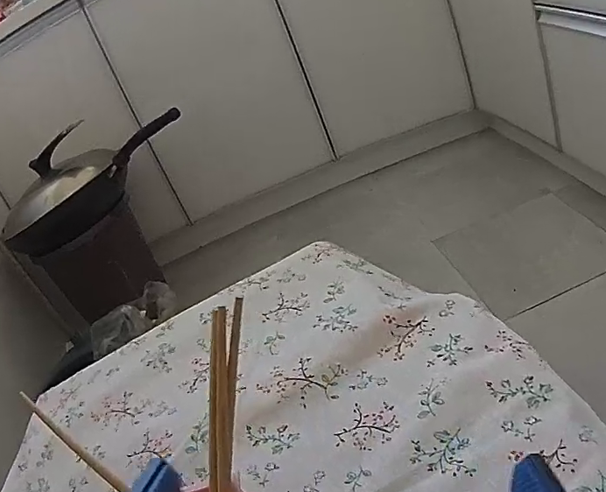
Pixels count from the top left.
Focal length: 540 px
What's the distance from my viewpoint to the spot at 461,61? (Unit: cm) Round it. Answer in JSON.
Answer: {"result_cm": 132}
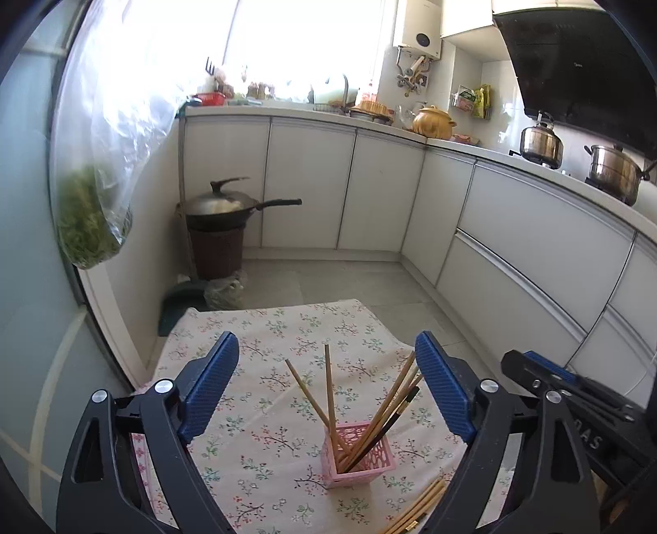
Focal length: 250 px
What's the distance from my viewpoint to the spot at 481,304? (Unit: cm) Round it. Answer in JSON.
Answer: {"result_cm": 88}
